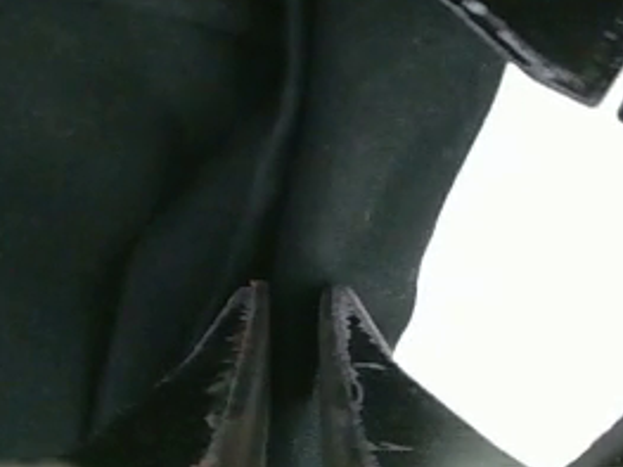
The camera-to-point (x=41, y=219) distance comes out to 5.8 inches.
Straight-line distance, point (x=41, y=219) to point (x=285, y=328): 1.8 inches.
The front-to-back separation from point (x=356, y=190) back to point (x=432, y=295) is 1.8 inches.
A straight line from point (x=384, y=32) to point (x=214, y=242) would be 1.8 inches long.
